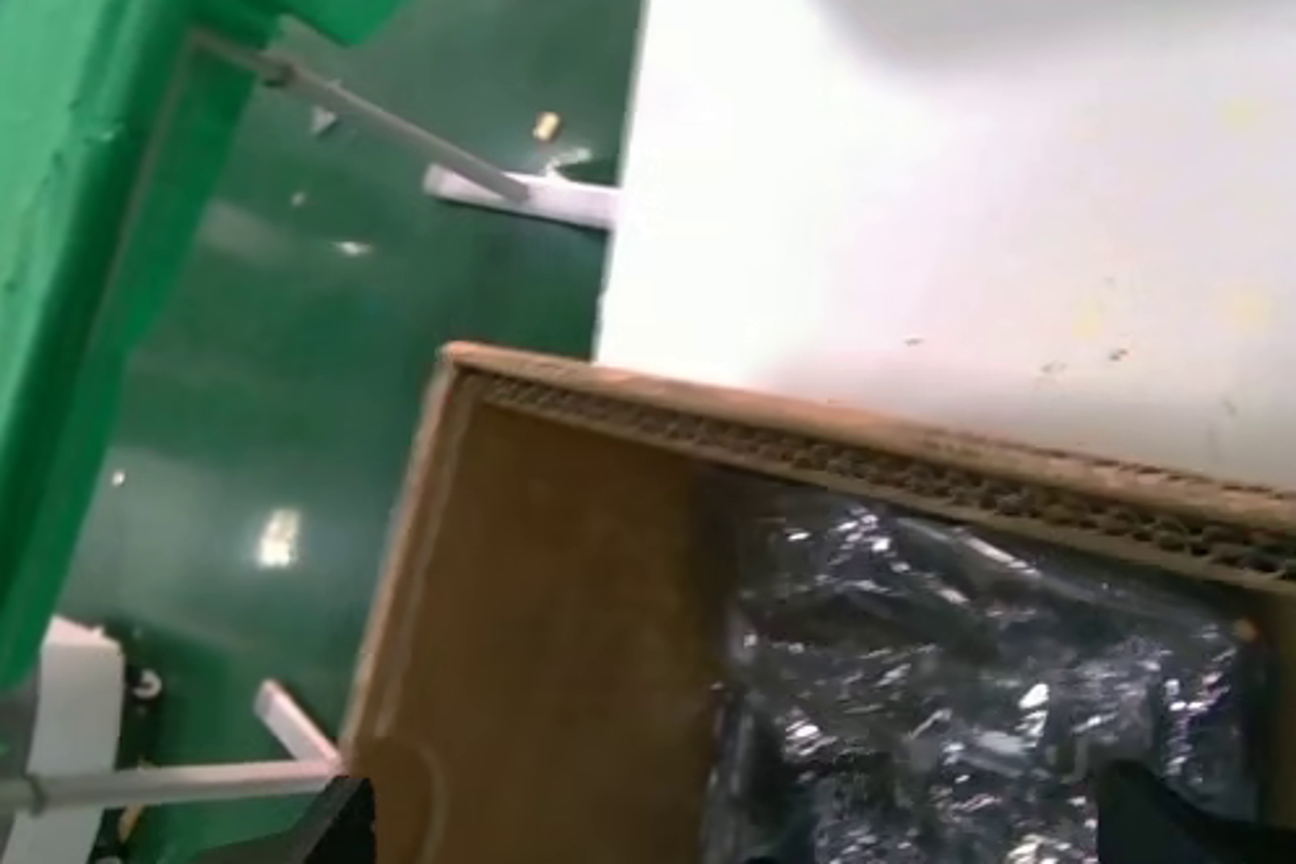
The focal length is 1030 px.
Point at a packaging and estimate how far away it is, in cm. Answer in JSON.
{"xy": [972, 701], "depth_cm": 27.2}
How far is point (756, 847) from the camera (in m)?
0.306
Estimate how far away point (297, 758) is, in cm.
165.0
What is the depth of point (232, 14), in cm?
118.1
